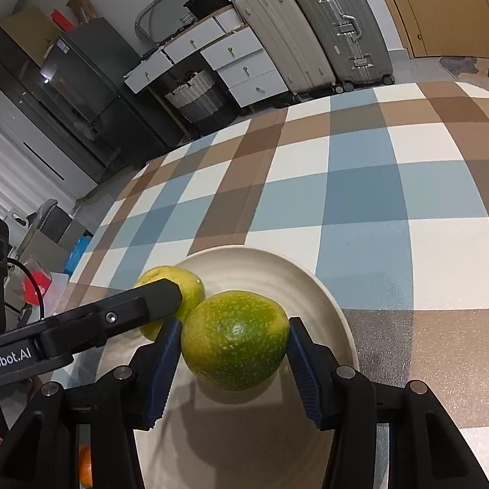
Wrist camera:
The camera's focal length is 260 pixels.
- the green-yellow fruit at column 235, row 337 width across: 46 millimetres
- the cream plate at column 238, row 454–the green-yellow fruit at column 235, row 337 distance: 84 millimetres
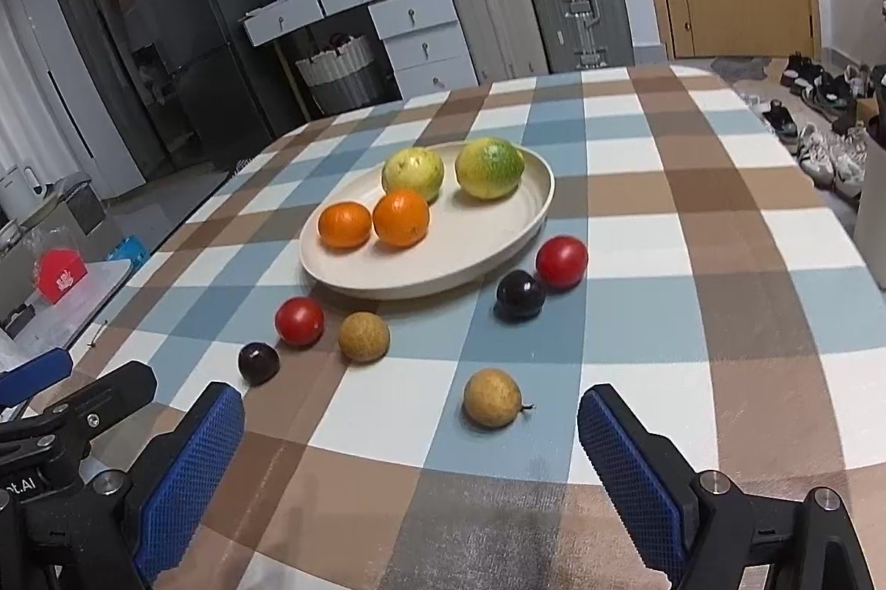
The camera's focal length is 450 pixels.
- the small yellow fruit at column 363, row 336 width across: 29 millimetres
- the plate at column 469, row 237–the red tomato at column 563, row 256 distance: 90 millimetres
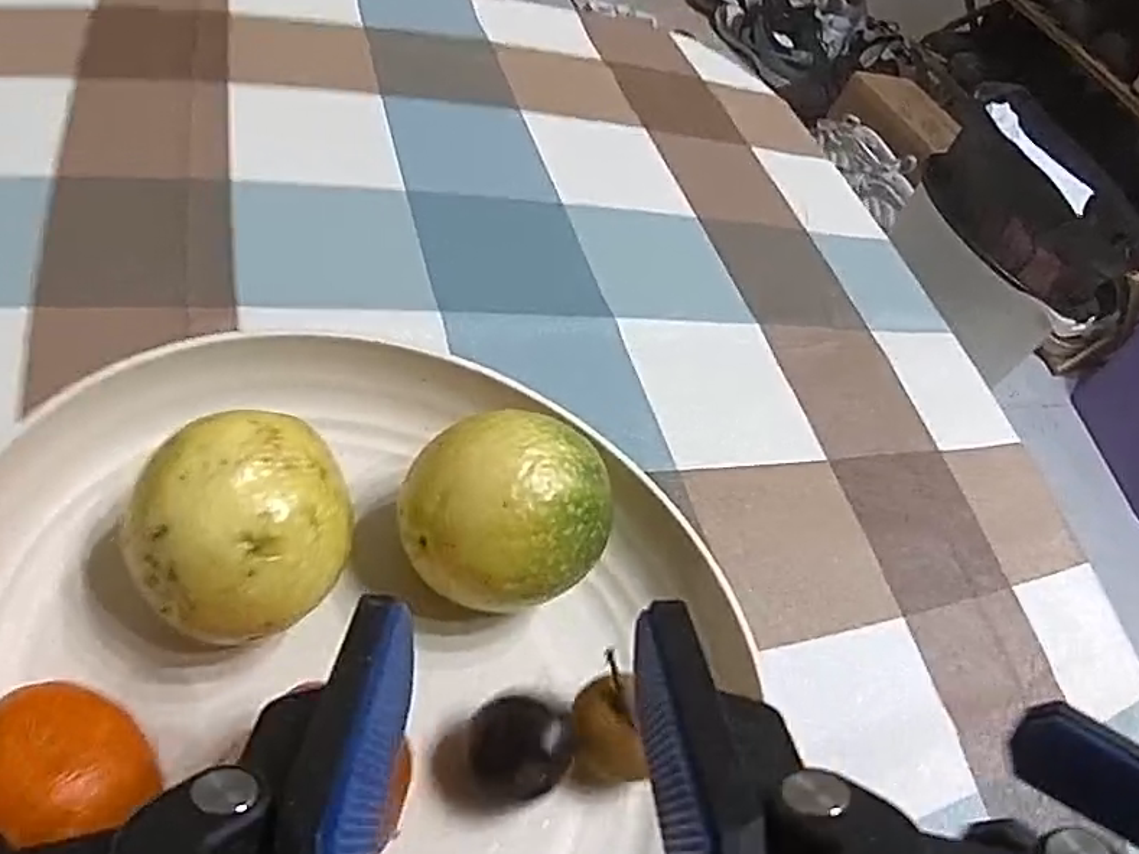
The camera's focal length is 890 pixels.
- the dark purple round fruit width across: 23 millimetres
